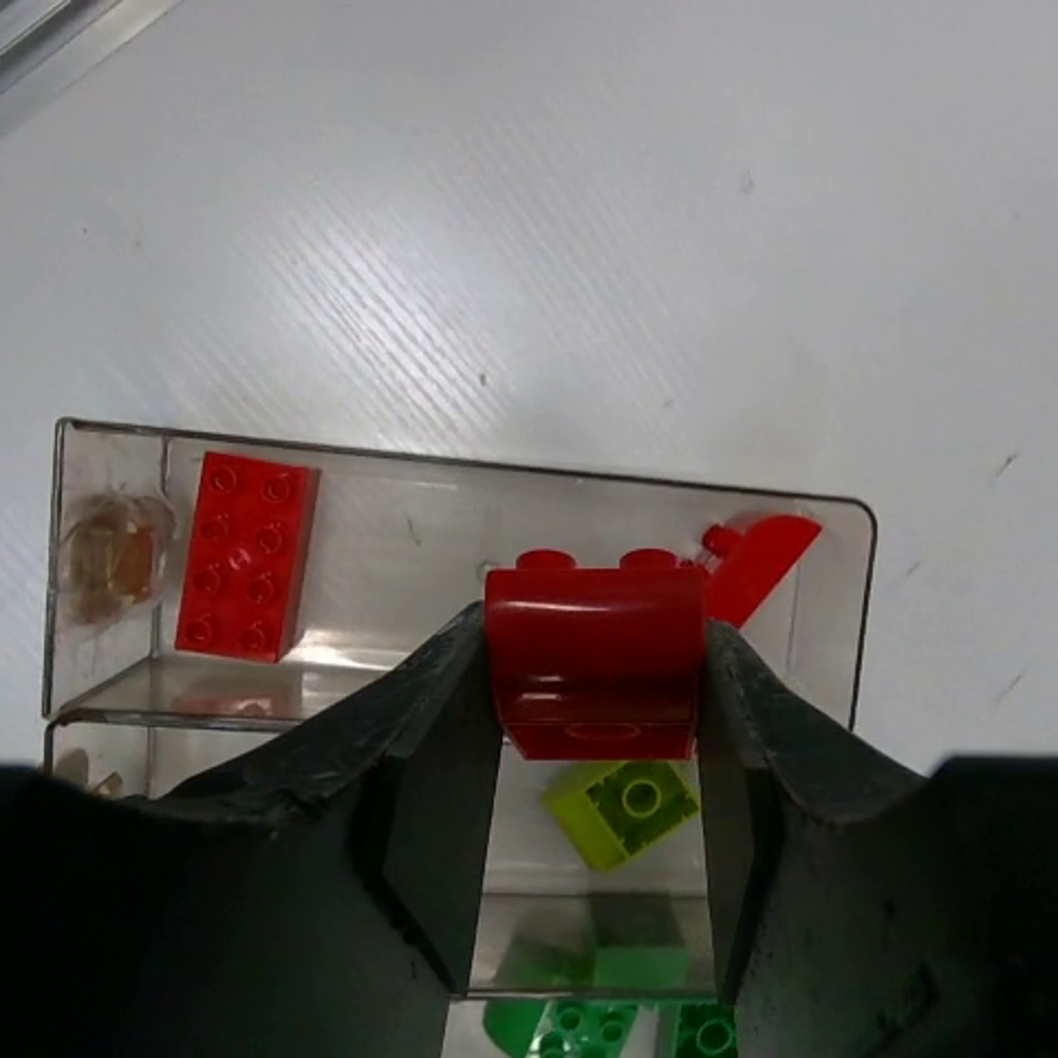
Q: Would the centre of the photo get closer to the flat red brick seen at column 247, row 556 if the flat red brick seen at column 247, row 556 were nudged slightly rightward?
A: Yes
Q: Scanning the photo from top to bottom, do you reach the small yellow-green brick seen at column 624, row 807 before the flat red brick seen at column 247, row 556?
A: No
